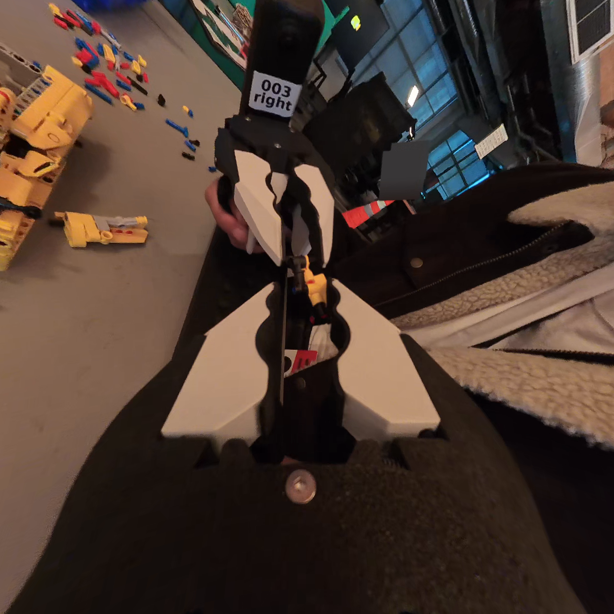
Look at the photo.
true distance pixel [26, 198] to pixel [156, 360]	5.0 inches
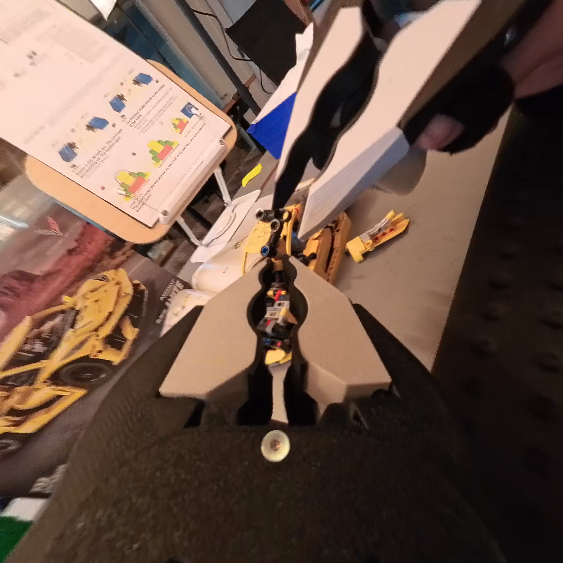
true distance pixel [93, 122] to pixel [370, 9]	20.4 inches
